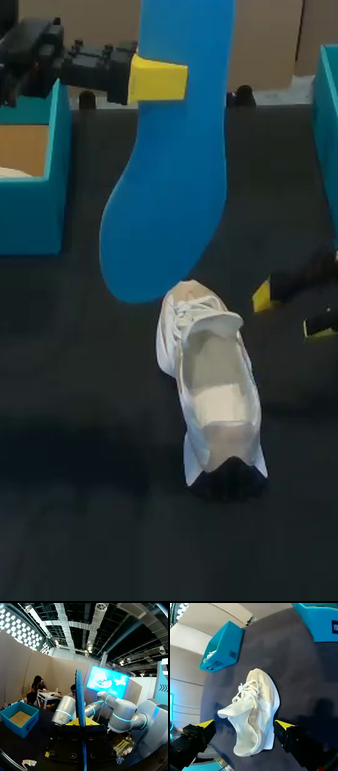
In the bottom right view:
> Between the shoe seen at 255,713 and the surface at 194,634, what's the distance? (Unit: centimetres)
215 centimetres
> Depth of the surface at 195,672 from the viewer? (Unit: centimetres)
144 centimetres
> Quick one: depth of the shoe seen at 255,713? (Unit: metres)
0.19 metres
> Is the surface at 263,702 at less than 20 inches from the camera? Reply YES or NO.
YES
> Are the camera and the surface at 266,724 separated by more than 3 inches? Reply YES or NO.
YES
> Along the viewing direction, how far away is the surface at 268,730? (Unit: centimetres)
21 centimetres
